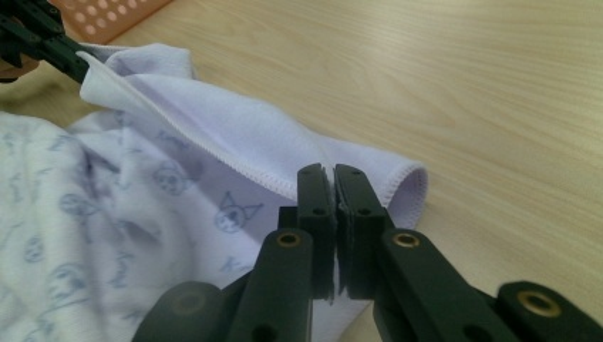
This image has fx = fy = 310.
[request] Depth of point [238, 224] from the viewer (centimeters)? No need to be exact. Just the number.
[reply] 18
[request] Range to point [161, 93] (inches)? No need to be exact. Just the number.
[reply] 8
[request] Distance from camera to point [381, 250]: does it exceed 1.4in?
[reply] Yes.
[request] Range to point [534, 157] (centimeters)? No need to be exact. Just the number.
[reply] 17
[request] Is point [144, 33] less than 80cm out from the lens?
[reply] Yes.
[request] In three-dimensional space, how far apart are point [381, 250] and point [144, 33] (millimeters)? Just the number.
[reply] 416
